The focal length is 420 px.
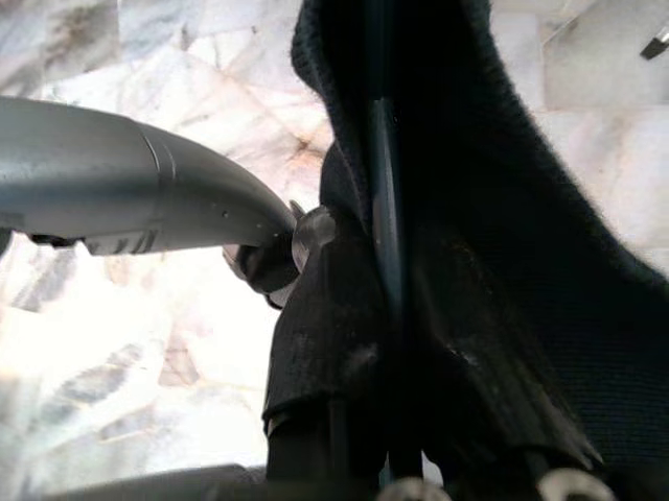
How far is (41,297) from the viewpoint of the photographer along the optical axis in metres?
0.947

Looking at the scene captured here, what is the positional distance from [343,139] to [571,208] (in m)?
0.040

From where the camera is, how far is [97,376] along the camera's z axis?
86.7cm

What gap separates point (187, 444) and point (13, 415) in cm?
42.1

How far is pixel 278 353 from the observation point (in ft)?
0.199

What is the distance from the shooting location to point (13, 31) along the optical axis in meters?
1.240

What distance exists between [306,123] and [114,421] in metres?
0.731

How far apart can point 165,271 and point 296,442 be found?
35.19 inches

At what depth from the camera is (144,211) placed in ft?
0.862

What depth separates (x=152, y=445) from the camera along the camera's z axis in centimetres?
80.2

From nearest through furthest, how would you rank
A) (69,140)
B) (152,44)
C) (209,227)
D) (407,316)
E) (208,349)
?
1. (407,316)
2. (69,140)
3. (209,227)
4. (208,349)
5. (152,44)

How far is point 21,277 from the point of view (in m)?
0.975

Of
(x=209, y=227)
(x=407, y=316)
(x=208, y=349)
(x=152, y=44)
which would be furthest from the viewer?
(x=152, y=44)

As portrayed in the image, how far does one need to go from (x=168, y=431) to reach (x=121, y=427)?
4.21 inches

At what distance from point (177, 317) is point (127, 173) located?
2.201 feet

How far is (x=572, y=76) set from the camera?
0.886 meters

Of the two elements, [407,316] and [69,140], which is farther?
[69,140]

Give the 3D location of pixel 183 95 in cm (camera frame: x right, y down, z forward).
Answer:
(-36.5, -36.6, 101.6)

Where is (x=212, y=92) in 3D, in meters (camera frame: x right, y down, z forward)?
(-0.289, -0.367, 0.998)

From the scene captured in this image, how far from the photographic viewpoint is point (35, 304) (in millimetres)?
946

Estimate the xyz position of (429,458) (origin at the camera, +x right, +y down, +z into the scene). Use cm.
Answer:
(1.5, 3.3, 6.5)

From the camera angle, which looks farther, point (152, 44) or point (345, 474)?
point (152, 44)

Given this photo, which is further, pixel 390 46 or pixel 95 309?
pixel 95 309
